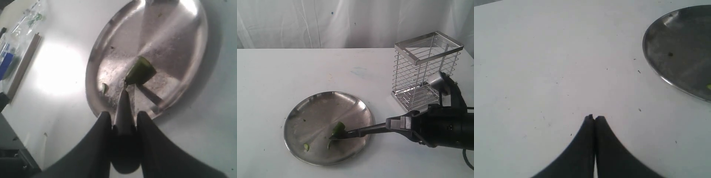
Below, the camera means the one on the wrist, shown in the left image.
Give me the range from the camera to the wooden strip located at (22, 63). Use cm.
about 70.1cm

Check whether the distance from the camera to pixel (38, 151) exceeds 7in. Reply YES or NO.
YES

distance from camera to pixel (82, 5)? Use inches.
about 23.4in

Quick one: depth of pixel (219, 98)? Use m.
about 0.224m

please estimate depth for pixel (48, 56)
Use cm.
about 61.7cm

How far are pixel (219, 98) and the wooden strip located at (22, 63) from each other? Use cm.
about 68.8cm

